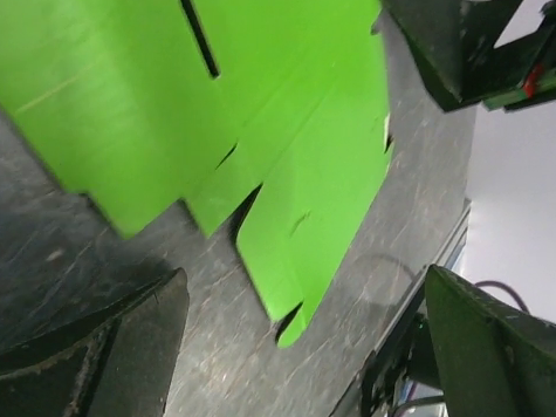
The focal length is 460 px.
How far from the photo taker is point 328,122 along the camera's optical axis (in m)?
0.219

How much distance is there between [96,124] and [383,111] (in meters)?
0.201

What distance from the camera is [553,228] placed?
615 millimetres

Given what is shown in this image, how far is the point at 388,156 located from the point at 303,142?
0.405ft

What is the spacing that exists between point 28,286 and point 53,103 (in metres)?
0.043

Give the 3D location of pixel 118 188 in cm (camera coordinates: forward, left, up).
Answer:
(12.8, 4.3, 0.5)

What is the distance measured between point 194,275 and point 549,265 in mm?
639

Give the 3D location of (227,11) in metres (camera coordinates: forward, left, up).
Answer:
(0.148, 0.016, 0.062)

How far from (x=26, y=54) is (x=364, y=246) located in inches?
9.44

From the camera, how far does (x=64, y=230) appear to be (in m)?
0.117

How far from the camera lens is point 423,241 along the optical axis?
450 mm

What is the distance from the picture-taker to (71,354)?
0.276 feet

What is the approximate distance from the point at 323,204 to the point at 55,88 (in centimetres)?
14.7

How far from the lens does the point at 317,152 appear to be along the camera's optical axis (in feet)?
0.712

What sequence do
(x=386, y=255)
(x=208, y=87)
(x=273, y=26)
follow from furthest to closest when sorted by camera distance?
(x=386, y=255) → (x=273, y=26) → (x=208, y=87)

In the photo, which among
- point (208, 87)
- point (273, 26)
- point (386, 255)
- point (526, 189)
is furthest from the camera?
point (526, 189)

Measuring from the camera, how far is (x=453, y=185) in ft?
1.728

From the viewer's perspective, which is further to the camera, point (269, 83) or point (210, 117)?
point (269, 83)

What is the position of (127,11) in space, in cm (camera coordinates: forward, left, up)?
(12.0, 3.8, 5.0)

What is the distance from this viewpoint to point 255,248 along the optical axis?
0.610ft

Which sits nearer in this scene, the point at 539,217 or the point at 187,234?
the point at 187,234

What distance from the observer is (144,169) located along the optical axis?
0.134 m

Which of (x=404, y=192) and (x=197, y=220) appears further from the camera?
(x=404, y=192)
